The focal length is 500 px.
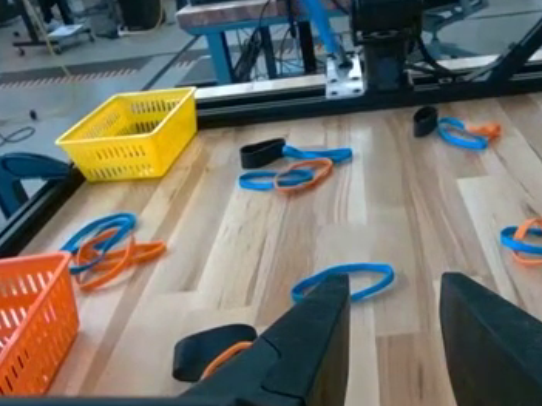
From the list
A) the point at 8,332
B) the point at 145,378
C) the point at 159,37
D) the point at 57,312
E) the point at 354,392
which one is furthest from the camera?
the point at 159,37

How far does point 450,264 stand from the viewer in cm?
35.9

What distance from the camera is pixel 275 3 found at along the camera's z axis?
1623 millimetres

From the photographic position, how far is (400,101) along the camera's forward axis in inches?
25.02

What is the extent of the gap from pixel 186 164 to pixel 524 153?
0.375m

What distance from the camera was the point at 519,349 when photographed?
0.213 feet

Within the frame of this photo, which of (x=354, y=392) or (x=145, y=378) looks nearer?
(x=354, y=392)

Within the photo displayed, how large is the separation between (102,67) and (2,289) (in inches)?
191.25

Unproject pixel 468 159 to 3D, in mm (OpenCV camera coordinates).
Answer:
(202, -44, 487)

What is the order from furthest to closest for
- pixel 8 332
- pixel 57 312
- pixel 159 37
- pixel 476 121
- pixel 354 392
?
pixel 159 37, pixel 476 121, pixel 8 332, pixel 57 312, pixel 354 392

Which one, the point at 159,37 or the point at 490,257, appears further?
the point at 159,37

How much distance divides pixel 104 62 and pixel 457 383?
17.641ft

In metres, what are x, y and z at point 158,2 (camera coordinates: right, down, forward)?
(-1.223, -2.235, 5.872)

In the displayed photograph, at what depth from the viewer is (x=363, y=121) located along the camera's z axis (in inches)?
24.41

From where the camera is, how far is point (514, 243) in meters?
0.347

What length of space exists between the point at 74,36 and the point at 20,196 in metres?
5.687

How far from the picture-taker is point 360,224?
428mm

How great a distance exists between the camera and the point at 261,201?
1.631ft

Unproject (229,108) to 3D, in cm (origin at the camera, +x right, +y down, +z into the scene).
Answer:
(-5.3, -12.7, 69.7)

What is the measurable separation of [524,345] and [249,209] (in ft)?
1.401

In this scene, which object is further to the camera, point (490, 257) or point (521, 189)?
point (521, 189)

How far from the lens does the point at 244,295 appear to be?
1.242ft

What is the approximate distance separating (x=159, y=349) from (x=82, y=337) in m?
0.065
